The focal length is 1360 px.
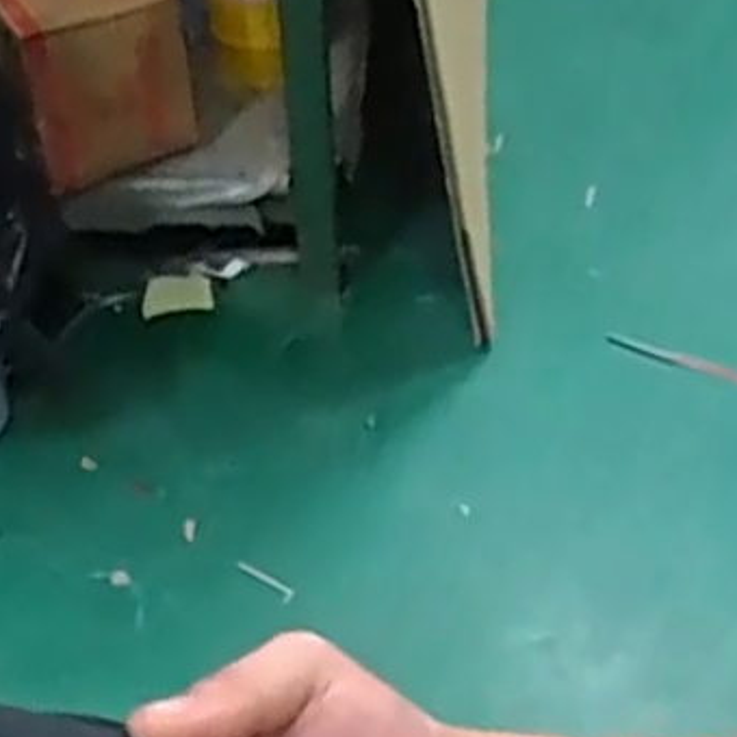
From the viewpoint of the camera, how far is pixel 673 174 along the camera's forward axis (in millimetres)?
1585

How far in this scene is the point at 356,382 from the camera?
1.34m

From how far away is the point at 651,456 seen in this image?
133.6 cm

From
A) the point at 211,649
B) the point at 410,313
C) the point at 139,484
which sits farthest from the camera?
the point at 410,313

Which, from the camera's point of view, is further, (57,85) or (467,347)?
(467,347)

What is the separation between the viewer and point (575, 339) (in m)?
1.37

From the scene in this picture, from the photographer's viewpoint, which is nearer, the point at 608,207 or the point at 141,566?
the point at 141,566

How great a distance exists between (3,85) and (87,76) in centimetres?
8.0

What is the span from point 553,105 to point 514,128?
63mm

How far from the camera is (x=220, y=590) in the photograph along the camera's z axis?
1.17 m

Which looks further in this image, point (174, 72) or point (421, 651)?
point (174, 72)

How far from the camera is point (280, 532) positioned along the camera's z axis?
1207 mm

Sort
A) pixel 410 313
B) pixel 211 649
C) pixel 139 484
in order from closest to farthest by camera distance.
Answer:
pixel 211 649 < pixel 139 484 < pixel 410 313

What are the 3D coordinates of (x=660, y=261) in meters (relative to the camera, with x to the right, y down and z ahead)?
(0.330, -0.120, 1.563)

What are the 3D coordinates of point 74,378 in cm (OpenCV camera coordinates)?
(-28.8, 1.0, 133.6)

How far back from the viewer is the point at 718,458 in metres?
1.36

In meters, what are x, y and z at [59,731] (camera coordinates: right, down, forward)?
(-0.086, 0.101, 0.373)

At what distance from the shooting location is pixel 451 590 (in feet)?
3.83

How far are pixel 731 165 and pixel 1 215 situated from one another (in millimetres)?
887

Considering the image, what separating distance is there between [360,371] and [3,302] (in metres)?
0.39

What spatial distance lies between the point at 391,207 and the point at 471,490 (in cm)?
40.4

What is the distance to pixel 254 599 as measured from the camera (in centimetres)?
115.5

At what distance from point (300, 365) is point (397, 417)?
0.12 metres
